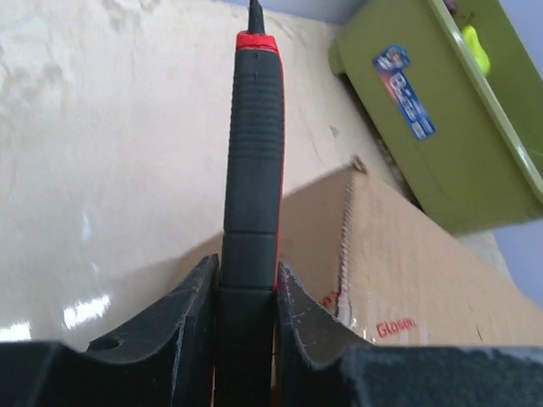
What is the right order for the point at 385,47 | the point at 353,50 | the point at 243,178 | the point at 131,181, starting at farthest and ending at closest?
the point at 353,50
the point at 385,47
the point at 131,181
the point at 243,178

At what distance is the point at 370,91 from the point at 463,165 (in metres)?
0.15

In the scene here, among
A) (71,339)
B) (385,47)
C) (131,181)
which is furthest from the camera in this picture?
(385,47)

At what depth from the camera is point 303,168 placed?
44.7 cm

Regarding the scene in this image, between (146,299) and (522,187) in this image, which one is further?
(522,187)

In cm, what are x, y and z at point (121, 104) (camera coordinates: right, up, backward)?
(-12.8, 8.5, -32.9)

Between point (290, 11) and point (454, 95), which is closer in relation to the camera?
point (454, 95)

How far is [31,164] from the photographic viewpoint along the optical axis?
270 mm

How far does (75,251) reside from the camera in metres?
0.27

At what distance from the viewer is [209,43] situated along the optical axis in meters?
0.42

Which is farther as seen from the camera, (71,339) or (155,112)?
(155,112)

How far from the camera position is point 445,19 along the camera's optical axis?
41.6 centimetres

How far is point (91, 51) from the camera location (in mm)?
329

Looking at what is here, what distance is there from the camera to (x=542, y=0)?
64.7cm

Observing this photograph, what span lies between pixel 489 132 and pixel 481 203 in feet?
0.30

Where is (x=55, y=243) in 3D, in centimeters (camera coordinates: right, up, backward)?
(-14.8, -2.8, -26.3)

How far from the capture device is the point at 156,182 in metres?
0.33

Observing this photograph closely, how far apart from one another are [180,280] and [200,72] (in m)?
0.22

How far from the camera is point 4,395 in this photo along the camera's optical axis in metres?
0.03

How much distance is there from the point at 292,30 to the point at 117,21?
0.830 ft

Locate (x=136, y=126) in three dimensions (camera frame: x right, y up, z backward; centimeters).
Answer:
(-11.6, 6.6, -33.1)

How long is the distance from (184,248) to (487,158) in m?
0.36

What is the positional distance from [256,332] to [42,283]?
20.1cm
